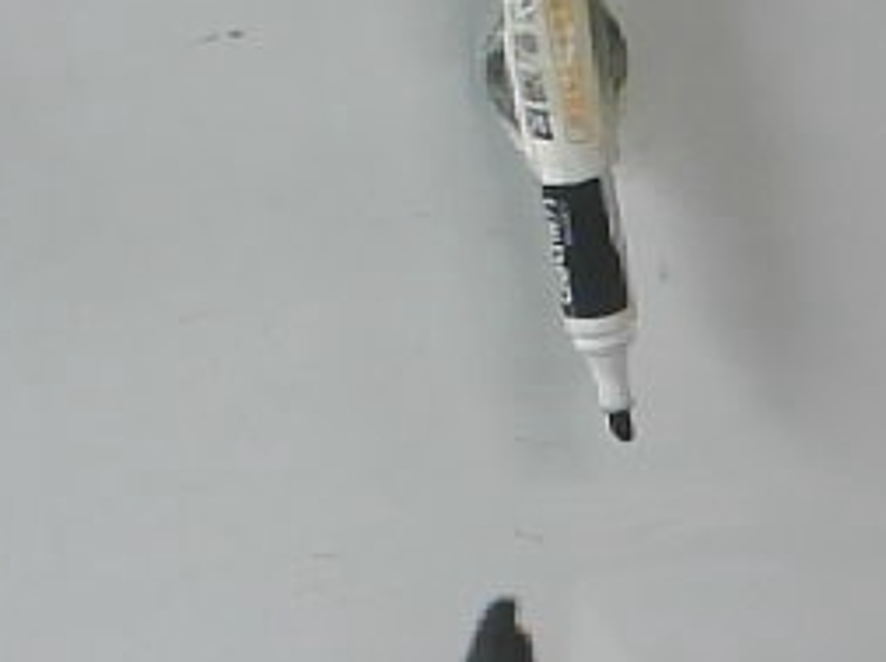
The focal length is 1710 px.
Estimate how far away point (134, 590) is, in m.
0.40
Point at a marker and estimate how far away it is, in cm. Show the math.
Pixel: (555, 43)
Opposite edges: (496, 99), (618, 86)
Span in the image = sqrt((618 - 496)**2 + (99 - 86)**2) = 123 px
Actual span ~ 2.4 cm
Depth = focal length * actual span / span in the image = 1710 * 2.4 / 123 = 33.4 cm
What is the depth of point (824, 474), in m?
0.40
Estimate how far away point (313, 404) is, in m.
0.39
